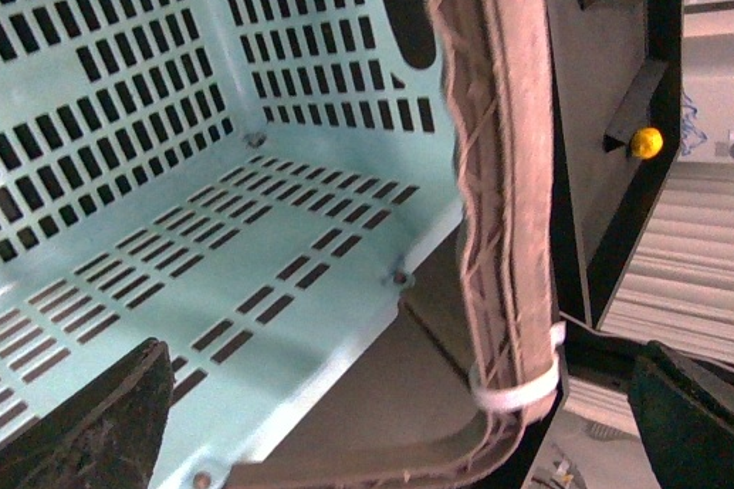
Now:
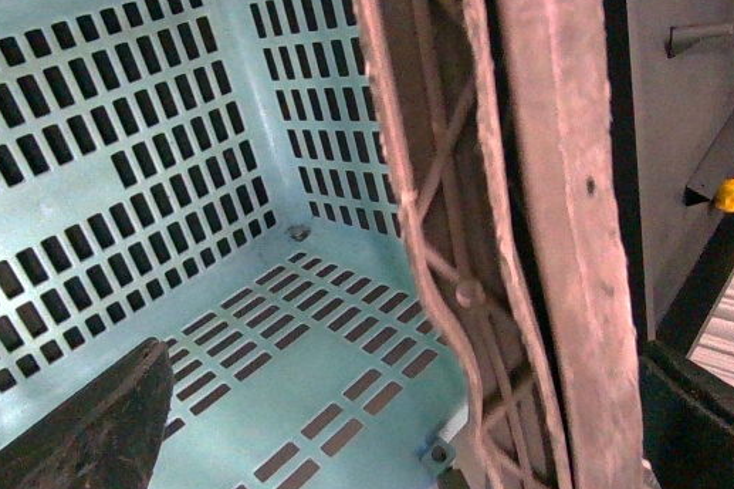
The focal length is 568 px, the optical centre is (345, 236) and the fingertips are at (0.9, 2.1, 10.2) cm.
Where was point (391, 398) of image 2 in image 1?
[353, 245]
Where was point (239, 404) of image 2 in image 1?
[214, 266]
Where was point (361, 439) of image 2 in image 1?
[329, 275]
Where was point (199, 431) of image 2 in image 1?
[179, 288]
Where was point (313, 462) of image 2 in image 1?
[288, 296]
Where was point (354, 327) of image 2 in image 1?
[315, 201]
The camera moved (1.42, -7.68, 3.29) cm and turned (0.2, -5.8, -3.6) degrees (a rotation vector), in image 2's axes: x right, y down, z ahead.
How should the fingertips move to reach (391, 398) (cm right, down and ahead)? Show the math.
In image 1: (353, 245)
Lens distortion: small
With the camera's turn undone = (353, 245) rotated by (-0.2, 5.8, 3.6) degrees = (410, 249)
Shift in y = 249 − 398 = -149 px
Pixels from centre = 249 − 236 = 13 px
Depth = (focal length × move down − pixels from centre × move ahead) / shift = (568 × (-7.68) − 13 × 3.29) / (-149) = (-4362.24 − 42.77) / (-149) = -4405.01 / (-149) = 29.6 cm
Right of the camera = (x − centre x) × depth / focal length = (391 − 345) × 29.6 / 568 = 2.4 cm
Down from the camera = (y − centre y) × depth / focal length = (398 − 236) × 29.6 / 568 = 8.4 cm
Offset = (right, down, depth) − fingertips = (2.4, 8.4, 29.6) − (0.9, 2.1, 10.2) = (1.5, 6.3, 19.4) cm
Would the fingertips close on that exact spot? no
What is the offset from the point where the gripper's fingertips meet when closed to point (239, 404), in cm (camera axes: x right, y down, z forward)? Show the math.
In image 1: (214, 266)
Lens distortion: small
With the camera's turn undone = (214, 266) rotated by (-0.2, 5.8, 3.6) degrees = (272, 261)
Shift in y = 261 − 404 = -143 px
Pixels from centre = 261 − 236 = 25 px
Depth = (focal length × move down − pixels from centre × move ahead) / shift = (568 × (-7.68) − 25 × 3.29) / (-143) = (-4362.24 − 82.25) / (-143) = -4444.49 / (-143) = 31.1 cm
Right of the camera = (x − centre x) × depth / focal length = (239 − 345) × 31.1 / 568 = -5.8 cm
Down from the camera = (y − centre y) × depth / focal length = (404 − 236) × 31.1 / 568 = 9.2 cm
Offset = (right, down, depth) − fingertips = (-5.8, 9.2, 31.1) − (0.9, 2.1, 10.2) = (-6.7, 7.1, 20.9) cm
Would the fingertips close on that exact spot? no
